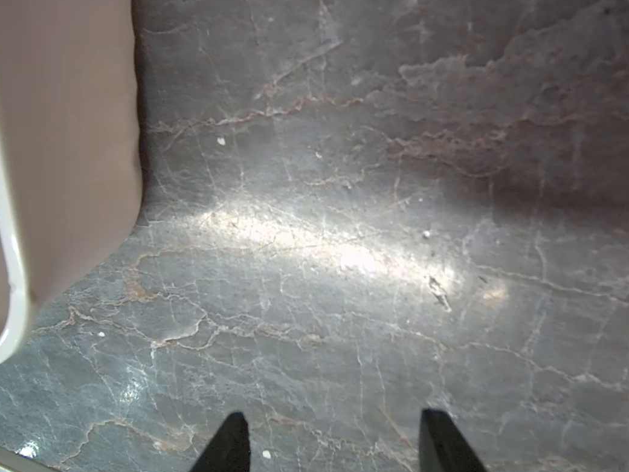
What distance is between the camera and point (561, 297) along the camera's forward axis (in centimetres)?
13.6

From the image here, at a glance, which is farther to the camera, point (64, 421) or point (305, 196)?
point (64, 421)

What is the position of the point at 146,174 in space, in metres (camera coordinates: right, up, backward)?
(-0.069, 0.024, -0.172)

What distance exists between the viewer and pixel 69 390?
246 mm

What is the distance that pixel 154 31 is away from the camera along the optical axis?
14.6 centimetres

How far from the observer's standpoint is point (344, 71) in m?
0.13

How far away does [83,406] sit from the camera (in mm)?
248

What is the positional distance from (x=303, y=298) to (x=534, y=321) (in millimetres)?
87

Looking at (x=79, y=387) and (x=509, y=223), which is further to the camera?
(x=79, y=387)

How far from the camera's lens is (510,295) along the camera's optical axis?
0.463 ft

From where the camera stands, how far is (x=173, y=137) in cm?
16.0

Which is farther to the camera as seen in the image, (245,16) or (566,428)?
(566,428)

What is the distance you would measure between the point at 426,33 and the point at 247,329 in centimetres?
13.3

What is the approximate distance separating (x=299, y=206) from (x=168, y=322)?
0.09 m

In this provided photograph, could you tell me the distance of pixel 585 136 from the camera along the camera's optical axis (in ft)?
0.38

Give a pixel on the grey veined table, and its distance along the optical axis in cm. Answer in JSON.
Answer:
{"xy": [513, 166], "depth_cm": 12.5}

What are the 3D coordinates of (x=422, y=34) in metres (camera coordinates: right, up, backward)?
(0.033, 0.057, -0.119)

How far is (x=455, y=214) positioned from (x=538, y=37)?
0.06 meters
